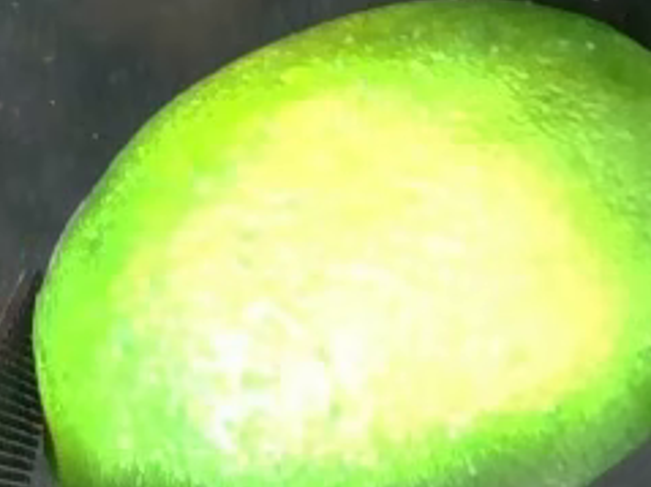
What distance is the surface at (x=140, y=398) from the camera at, in inches? Roughly is fine.
3
Depth estimate for the green lime at pixel (x=379, y=287), please. Give it in inches. Roughly is fine.
3
Out of the surface at (x=88, y=404) and the surface at (x=61, y=183), which is closer in?
surface at (x=88, y=404)
How far away from the viewer does the surface at (x=126, y=12) sit, in inches? Roughly is fine.
5
camera to the surface at (x=140, y=447) distance pls
Give it in inches. Roughly is fine.
3
How far into the scene is the surface at (x=401, y=248), counting from the camera, in inches? Roughly is fine.
3
Is distance camera to the surface at (x=499, y=316) smaller than 1 in?
No.
Kindly provide the distance between the green lime at pixel (x=379, y=287) and the surface at (x=140, y=447). Give it in inches. Roughly is fine.
1
